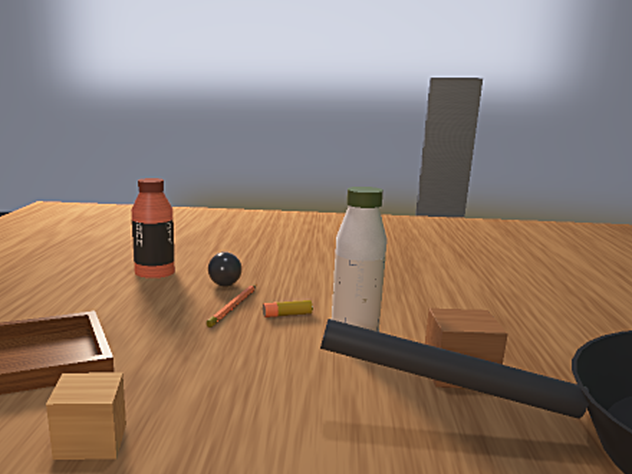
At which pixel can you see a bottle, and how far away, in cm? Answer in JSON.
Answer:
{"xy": [359, 260], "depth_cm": 52.2}

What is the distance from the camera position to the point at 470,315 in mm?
506

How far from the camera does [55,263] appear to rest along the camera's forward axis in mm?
747

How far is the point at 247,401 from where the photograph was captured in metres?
0.443

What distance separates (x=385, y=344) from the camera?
1.322ft

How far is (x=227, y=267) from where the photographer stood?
67.1 cm

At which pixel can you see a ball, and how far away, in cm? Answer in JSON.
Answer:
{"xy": [224, 269], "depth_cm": 67.0}

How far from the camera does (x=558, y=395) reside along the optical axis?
397 millimetres

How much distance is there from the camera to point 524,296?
706mm

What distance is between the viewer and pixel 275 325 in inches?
23.14
